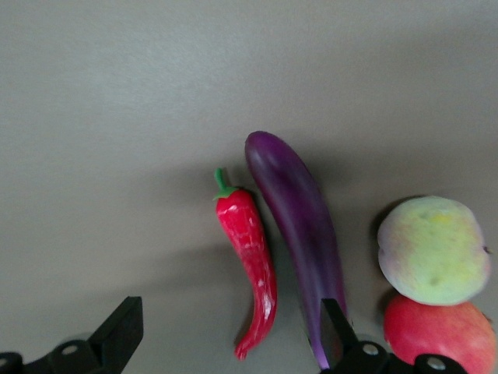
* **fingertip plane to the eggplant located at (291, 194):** 5.3 cm.
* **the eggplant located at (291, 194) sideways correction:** Right: 3.8 cm.
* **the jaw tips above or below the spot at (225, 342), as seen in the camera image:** Above.
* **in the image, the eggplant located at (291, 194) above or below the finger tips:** Above.
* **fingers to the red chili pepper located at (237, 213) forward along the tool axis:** 6.8 cm.
